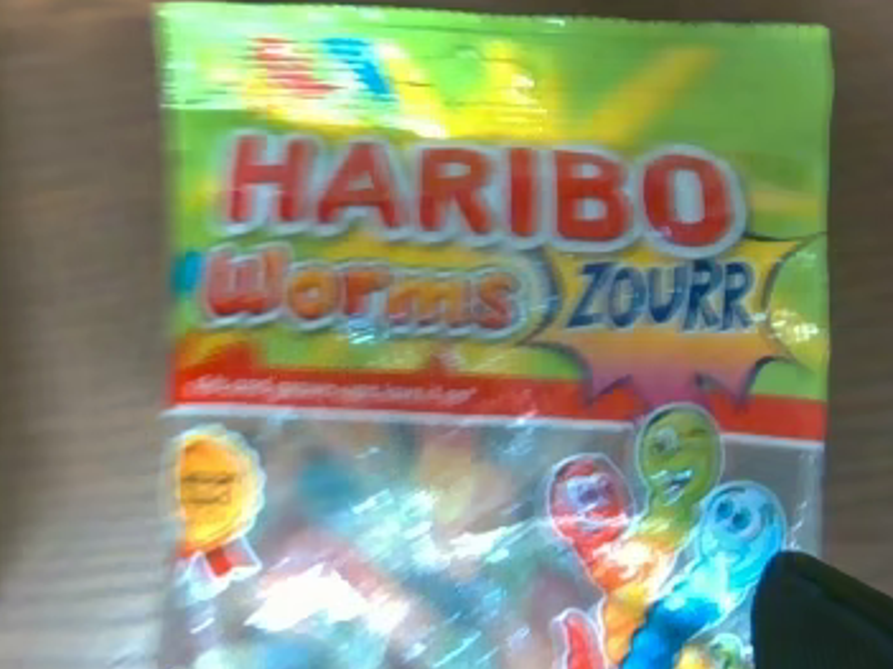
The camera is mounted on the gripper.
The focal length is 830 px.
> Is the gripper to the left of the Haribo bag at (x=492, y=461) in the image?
yes
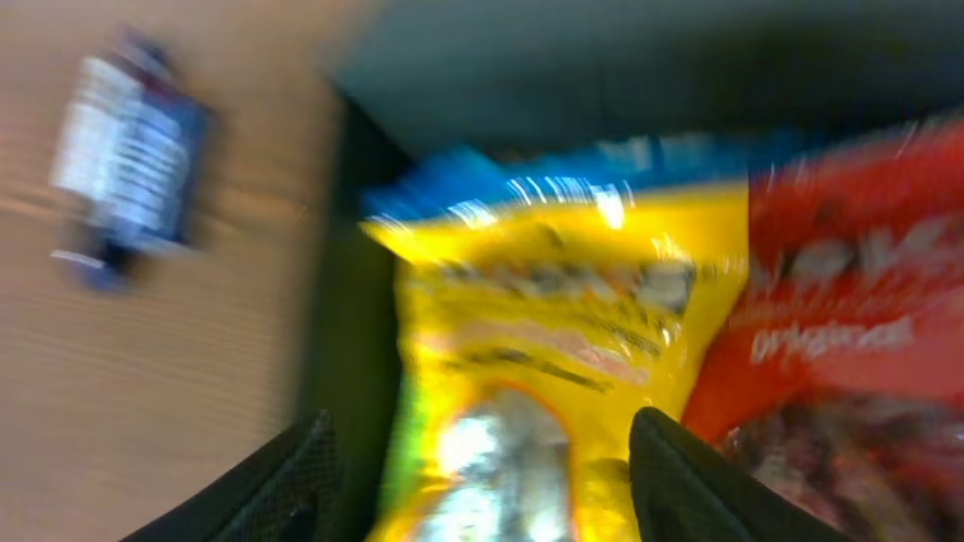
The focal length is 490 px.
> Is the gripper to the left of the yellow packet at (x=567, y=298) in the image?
yes
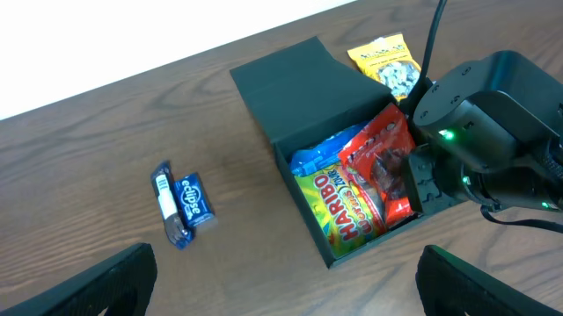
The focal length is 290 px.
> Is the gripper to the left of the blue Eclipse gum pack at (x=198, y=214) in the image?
no
